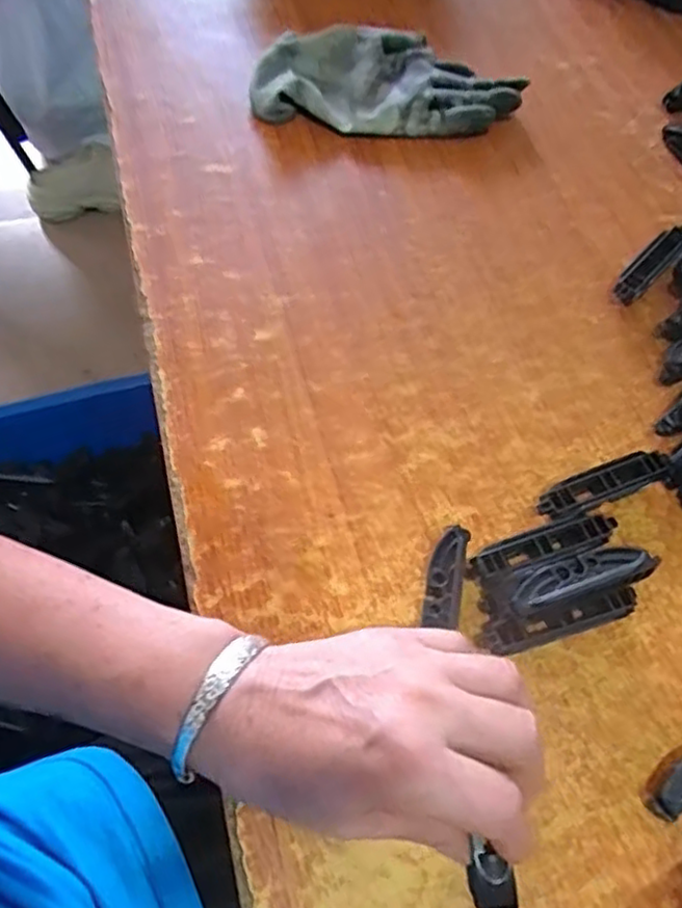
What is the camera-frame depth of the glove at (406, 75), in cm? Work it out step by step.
Edge pixels: (253, 71), (522, 96)
Actual size across the line of sight ≈ 21.4 cm
Size in the image = √((522 - 253)² + (96 - 71)²) = 270 px
Focal length ≈ 700 px
Depth = focal length × actual size / size in the image = 700 × 21.4 / 270 = 55.5 cm
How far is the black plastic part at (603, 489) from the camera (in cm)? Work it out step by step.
Edge pixels: (537, 511), (669, 458)
Actual size across the line of sight ≈ 7.9 cm
Size in the image = √((669 - 537)² + (511 - 458)²) = 142 px
Depth = focal length × actual size / size in the image = 700 × 7.9 / 142 = 38.9 cm
